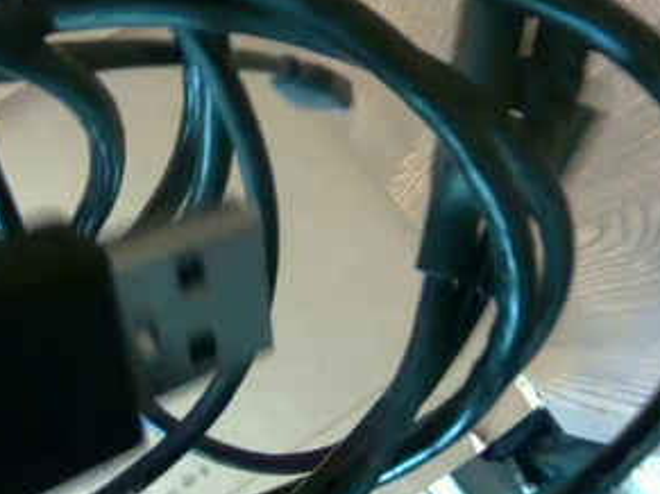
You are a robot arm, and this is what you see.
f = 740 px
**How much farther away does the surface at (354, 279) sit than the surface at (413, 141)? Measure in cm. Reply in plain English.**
Around 20.9 cm deeper.

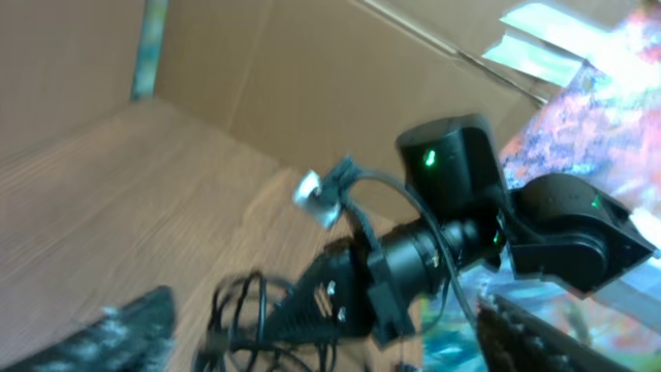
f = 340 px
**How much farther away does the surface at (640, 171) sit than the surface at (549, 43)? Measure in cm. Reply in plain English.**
Around 9.5 cm deeper.

